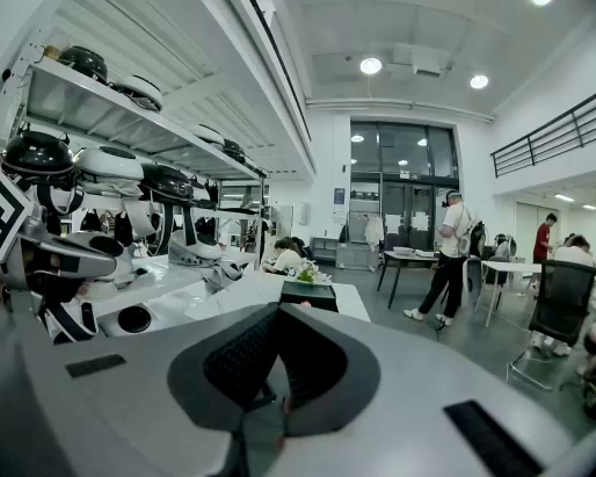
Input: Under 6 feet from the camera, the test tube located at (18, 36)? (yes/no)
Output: I can't tell, because I don't see any test tube.
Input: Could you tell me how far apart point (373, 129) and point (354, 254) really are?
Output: 12.9 feet.
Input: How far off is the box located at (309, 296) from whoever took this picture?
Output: 2.5 feet.
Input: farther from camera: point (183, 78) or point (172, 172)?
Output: Point (183, 78).
